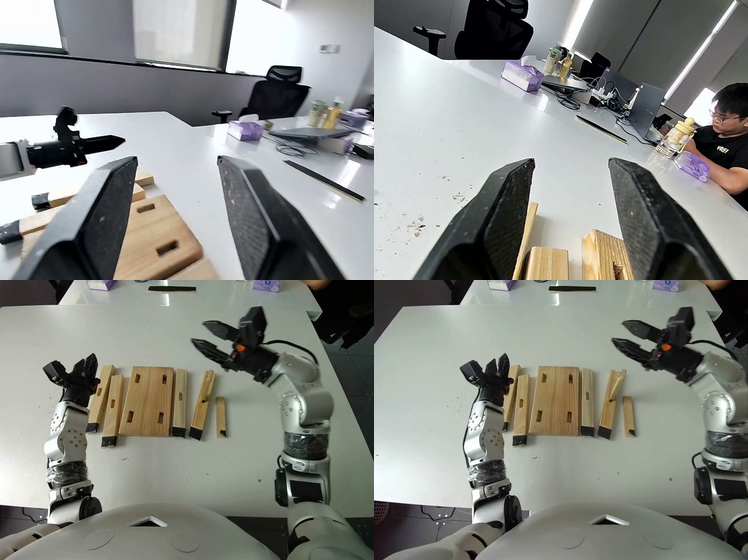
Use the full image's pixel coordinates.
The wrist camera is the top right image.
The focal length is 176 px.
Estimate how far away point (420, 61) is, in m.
0.38
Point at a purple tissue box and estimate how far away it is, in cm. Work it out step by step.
Position in the image: (523, 75)
Edge pixels: (504, 68), (541, 83)
Apparent size = √((541 - 504)² + (83 - 68)²) = 40 px
Physical size ≈ 12.9 cm
Distance from the camera = focal length × physical size / apparent size = 176 × 12.9 / 40 = 56.8 cm
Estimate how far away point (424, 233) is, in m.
0.14
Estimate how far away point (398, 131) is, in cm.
20.6
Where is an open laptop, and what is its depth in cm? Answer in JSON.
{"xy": [644, 108], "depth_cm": 92.7}
